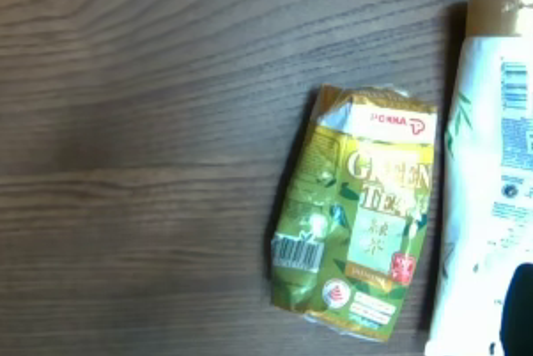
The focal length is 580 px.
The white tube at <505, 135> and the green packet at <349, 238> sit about 99 millimetres from each other.
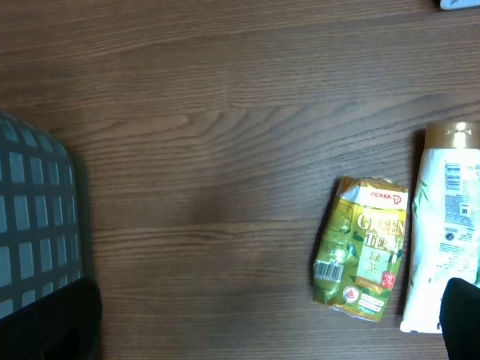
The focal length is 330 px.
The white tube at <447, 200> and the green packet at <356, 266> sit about 107 millimetres from each other.
